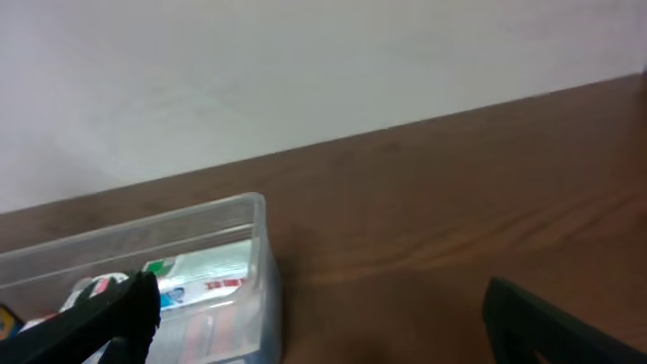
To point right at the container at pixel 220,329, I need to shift 75 mm to the left and 131 mm down.
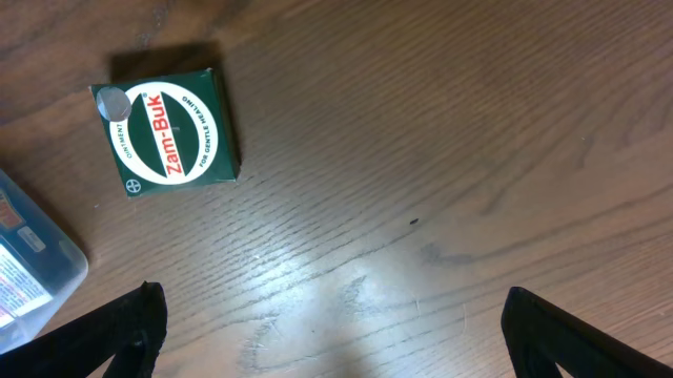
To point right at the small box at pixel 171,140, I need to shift 86 mm to the left and 19 mm up.
